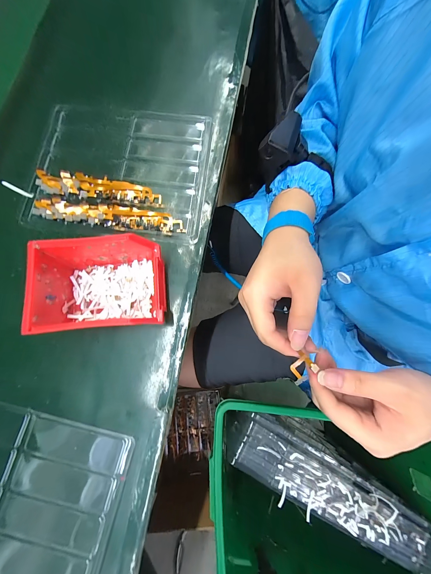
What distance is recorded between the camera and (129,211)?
33.6 centimetres

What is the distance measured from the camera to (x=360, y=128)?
207 millimetres

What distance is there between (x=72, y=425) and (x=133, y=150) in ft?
1.342

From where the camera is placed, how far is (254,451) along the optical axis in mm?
417

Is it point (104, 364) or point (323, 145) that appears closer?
point (323, 145)

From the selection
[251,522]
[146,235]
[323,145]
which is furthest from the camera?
[251,522]

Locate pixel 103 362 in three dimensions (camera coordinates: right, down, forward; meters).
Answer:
(-0.151, 0.102, 0.292)

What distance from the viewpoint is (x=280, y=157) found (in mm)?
240

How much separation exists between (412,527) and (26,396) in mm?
690

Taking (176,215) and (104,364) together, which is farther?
(176,215)

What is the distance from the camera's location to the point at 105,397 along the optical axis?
0.917 ft

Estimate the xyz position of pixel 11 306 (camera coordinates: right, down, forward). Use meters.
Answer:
(-0.295, 0.030, 0.318)

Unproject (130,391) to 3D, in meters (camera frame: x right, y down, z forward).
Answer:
(-0.111, 0.137, 0.281)

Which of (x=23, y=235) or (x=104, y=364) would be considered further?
(x=23, y=235)

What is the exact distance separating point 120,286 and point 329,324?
0.334 meters

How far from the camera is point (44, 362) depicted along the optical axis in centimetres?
30.0

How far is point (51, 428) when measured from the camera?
0.883ft

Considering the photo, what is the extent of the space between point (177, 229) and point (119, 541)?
1.290 feet

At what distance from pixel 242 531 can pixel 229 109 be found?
2.742 ft

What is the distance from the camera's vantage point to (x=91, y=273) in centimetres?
31.4

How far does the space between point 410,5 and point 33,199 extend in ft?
1.529

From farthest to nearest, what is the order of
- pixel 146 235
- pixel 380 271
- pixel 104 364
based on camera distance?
pixel 146 235 > pixel 104 364 > pixel 380 271

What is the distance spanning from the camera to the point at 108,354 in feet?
0.965
